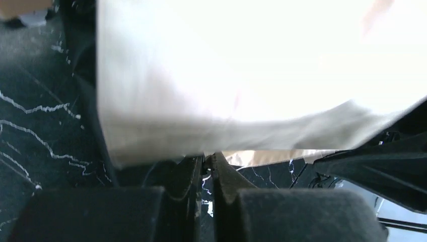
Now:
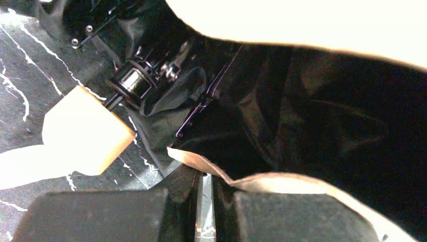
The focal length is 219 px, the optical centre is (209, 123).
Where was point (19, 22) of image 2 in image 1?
out of view
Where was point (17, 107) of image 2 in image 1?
out of view
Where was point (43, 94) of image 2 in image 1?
out of view
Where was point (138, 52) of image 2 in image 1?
out of view
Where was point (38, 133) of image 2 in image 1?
out of view
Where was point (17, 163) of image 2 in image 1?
out of view
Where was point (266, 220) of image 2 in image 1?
on the gripper
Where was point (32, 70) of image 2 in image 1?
out of view
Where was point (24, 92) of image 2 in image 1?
out of view
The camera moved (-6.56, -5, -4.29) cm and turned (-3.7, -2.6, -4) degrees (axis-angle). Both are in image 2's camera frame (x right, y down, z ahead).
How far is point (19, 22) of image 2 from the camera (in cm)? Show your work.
Same point in image 1: out of view, so can't triangulate
Depth by eye ≈ 10.2 cm
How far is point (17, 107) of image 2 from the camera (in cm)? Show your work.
Same point in image 1: out of view, so can't triangulate
Depth by eye ≈ 10.9 cm
